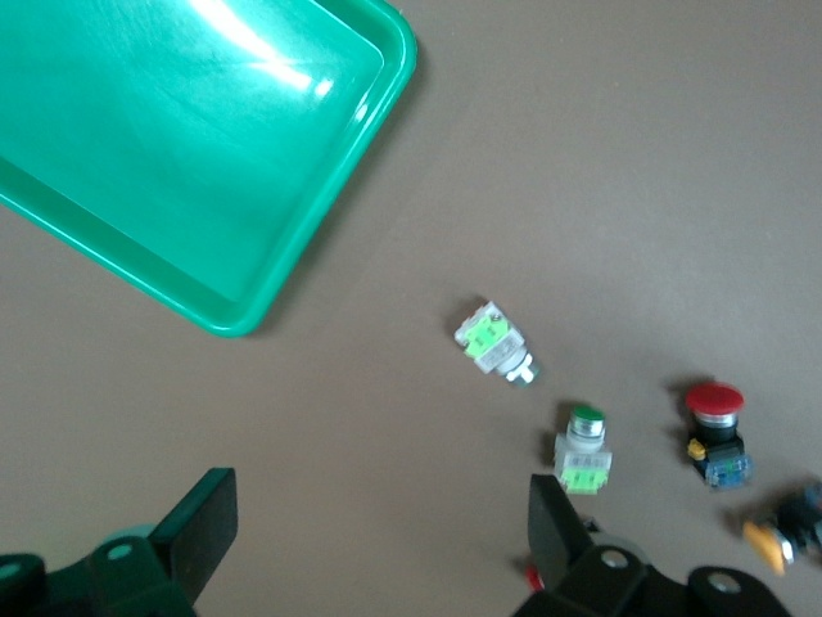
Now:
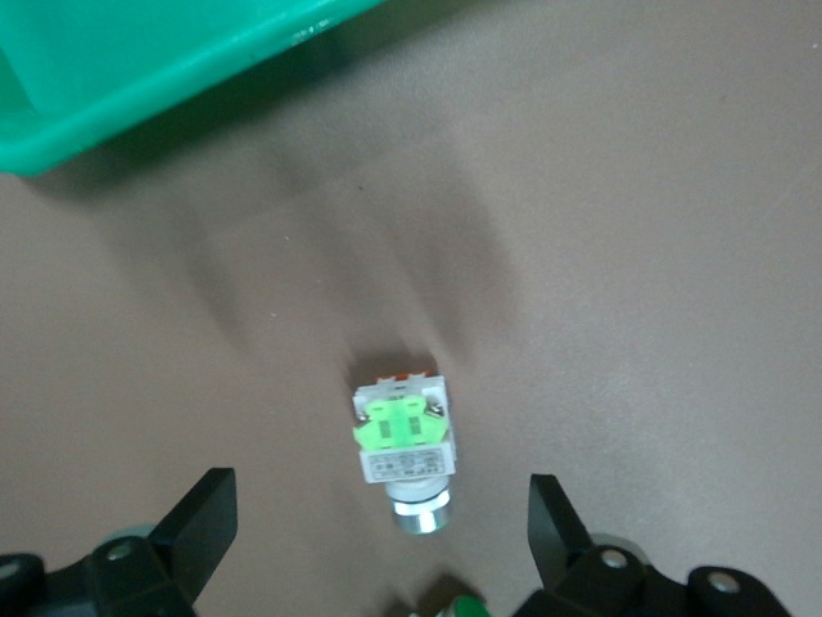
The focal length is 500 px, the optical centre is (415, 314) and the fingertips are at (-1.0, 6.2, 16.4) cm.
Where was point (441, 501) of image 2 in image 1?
[528, 359]
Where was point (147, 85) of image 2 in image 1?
[283, 260]
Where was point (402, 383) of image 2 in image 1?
[474, 316]
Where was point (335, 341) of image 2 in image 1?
[428, 319]
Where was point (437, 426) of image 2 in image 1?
[501, 324]
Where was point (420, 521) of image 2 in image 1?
[523, 377]
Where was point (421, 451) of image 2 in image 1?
[503, 341]
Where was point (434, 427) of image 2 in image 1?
[500, 325]
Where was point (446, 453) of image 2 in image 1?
[514, 334]
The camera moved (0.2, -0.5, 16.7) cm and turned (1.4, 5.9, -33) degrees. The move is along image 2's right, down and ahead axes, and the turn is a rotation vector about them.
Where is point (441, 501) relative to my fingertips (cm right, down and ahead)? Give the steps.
In image 1: (528, 359)
Lens distortion: small
With the camera's turn undone = (528, 359) rotated by (-1.4, -5.9, 33) degrees = (433, 409)
Disparity in y = 409 − 501 = -92 px
Pixels from centre = 409 − 314 = 95 px
Depth = (focal length × move down − pixels from centre × move ahead) / disparity = (500 × (-0.5) − 95 × 16.7) / (-92) = (-250 − 1586.5) / (-92) = -1836.5 / (-92) = 20.0 cm
Right of the camera = (x − centre x) × depth / focal length = (441 − 415) × 20.0 / 500 = 1.0 cm
Down from the camera = (y − centre y) × depth / focal length = (501 − 314) × 20.0 / 500 = 7.5 cm
From the fingertips = (right, down, depth) − fingertips = (1.0, 7.5, 20.0) − (-1.0, 6.2, 16.4) = (2.0, 1.3, 3.6) cm
Between the fingers? no
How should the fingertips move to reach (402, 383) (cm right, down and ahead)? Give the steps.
In image 1: (474, 316)
Lens distortion: small
With the camera's turn undone = (474, 316) rotated by (-1.4, -5.9, 33) degrees = (411, 345)
Disparity in y = 345 − 383 = -38 px
Pixels from centre = 345 − 314 = 31 px
Depth = (focal length × move down − pixels from centre × move ahead) / disparity = (500 × (-0.5) − 31 × 16.7) / (-38) = (-250 − 517.7) / (-38) = -767.7 / (-38) = 20.2 cm
Right of the camera = (x − centre x) × depth / focal length = (402 − 415) × 20.2 / 500 = -0.5 cm
Down from the camera = (y − centre y) × depth / focal length = (383 − 314) × 20.2 / 500 = 2.8 cm
From the fingertips = (right, down, depth) − fingertips = (-0.5, 2.8, 20.2) − (-1.0, 6.2, 16.4) = (0.5, -3.4, 3.8) cm
Between the fingers? no
